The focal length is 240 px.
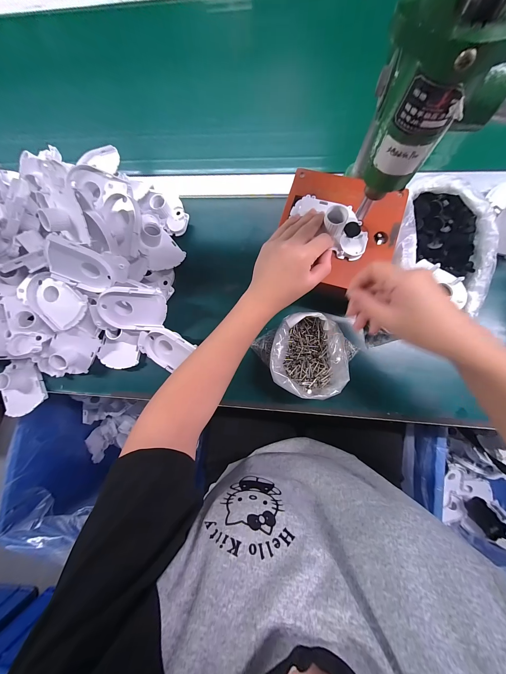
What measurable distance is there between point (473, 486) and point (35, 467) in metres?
1.140

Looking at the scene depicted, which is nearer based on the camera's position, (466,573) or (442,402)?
(466,573)

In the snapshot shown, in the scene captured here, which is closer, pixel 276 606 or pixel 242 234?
pixel 276 606

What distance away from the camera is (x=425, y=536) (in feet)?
0.692

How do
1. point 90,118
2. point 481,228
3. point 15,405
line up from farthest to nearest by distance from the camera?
point 90,118 → point 15,405 → point 481,228

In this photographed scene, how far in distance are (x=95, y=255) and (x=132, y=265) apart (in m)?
0.050

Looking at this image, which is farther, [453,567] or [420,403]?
[420,403]

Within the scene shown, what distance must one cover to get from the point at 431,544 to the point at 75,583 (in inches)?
10.99

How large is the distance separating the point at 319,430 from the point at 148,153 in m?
1.587

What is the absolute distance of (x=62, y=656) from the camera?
13.6cm

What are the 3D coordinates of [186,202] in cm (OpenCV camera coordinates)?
(-11.3, -22.7, 40.1)

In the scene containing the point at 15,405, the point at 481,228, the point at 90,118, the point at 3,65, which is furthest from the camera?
the point at 90,118

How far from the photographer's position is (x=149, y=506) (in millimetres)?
212

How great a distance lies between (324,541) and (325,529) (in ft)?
0.039

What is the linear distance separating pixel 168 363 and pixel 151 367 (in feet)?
0.141

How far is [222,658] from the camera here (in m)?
0.156

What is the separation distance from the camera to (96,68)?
994 millimetres

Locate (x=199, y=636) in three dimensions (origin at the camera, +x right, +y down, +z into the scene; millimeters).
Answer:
(-36, 201, 160)

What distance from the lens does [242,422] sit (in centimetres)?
52.5

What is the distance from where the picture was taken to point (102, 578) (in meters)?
0.166

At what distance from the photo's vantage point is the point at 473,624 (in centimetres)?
15.9

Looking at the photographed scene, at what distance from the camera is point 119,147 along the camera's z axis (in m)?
1.218

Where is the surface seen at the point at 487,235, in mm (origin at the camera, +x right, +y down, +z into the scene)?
(318, -138, 322)
